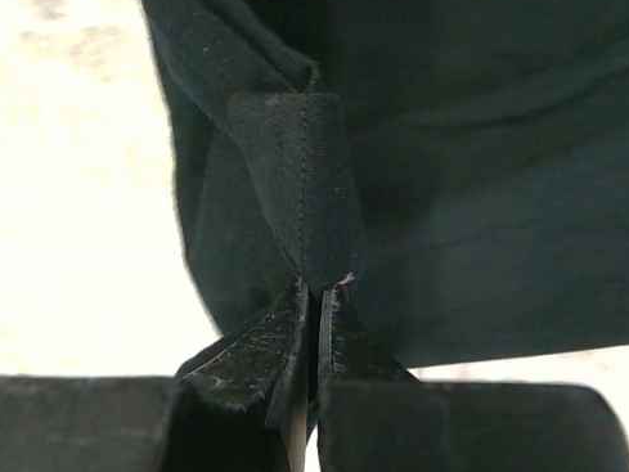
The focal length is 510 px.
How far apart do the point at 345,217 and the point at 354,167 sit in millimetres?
94

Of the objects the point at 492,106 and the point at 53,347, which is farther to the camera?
the point at 53,347

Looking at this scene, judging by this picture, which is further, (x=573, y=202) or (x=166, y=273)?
(x=166, y=273)

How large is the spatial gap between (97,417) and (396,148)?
0.194 m

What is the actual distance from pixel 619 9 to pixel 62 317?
29.8 cm

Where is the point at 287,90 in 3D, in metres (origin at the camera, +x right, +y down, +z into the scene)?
(-0.007, -0.038, 0.131)

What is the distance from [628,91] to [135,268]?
0.776ft

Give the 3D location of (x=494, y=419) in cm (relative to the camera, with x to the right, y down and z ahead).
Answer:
(1.2, 1.2, 3.2)

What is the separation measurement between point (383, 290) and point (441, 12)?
12.1 centimetres

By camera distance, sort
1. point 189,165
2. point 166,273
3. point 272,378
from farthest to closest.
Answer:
point 166,273 > point 189,165 > point 272,378

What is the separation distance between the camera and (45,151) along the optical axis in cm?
25.2

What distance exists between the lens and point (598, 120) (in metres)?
0.196

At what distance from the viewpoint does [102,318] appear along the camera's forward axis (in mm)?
272

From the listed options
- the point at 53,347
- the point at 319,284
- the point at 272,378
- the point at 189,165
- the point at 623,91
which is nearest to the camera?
the point at 272,378

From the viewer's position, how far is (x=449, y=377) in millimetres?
244

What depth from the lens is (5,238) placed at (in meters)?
0.270

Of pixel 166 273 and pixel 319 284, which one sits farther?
pixel 166 273

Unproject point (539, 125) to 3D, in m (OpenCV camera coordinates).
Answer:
(0.092, -0.045, 0.201)

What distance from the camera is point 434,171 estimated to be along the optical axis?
0.214 meters

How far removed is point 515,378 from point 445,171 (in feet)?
0.352

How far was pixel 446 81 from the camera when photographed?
8.00 inches

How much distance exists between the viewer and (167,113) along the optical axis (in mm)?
235

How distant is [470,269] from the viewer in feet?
0.736
